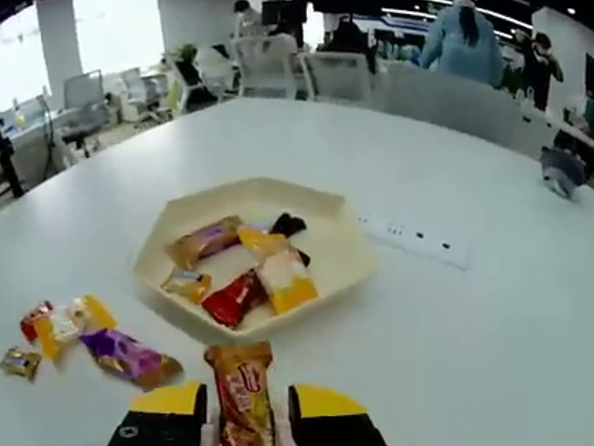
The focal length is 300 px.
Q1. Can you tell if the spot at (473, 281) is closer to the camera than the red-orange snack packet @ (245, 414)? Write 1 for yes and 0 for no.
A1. 0

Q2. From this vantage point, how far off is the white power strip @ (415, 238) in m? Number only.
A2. 0.318

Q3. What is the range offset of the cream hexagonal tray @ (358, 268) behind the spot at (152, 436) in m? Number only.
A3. 0.176

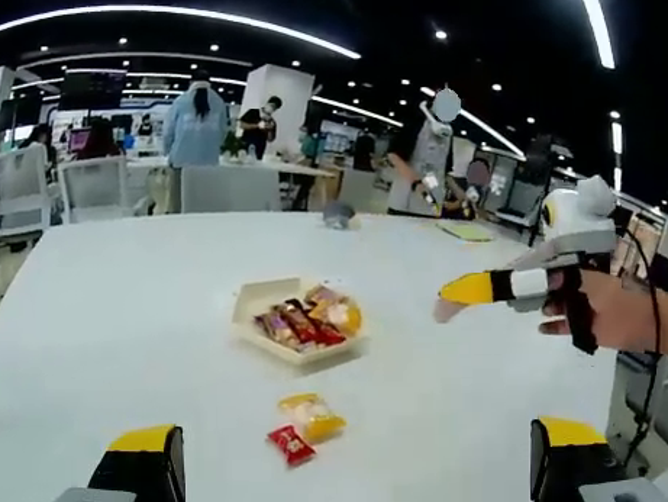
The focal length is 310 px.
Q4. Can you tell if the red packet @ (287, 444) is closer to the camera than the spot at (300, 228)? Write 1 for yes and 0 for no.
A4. 1

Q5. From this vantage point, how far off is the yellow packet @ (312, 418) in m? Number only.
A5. 0.275

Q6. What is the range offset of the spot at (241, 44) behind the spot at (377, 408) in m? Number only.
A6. 4.009

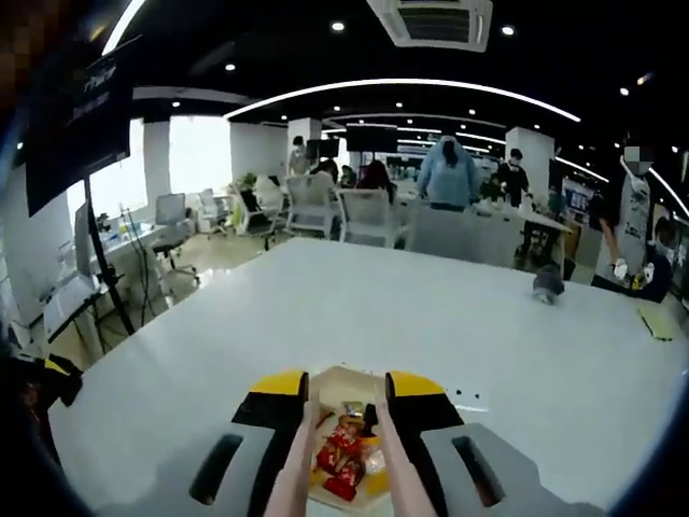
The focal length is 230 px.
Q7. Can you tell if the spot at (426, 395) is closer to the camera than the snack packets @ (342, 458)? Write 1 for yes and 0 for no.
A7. 1

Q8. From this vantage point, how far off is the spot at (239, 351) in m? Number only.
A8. 0.376

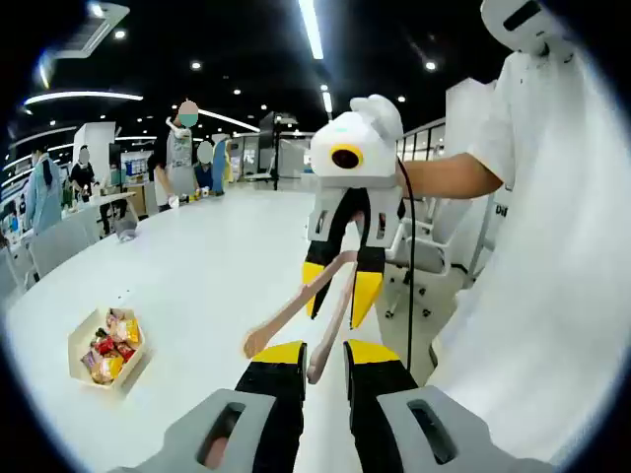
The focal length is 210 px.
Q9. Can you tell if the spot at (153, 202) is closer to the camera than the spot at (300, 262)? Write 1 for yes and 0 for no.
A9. 0

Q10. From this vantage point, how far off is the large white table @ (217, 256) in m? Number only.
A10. 0.586

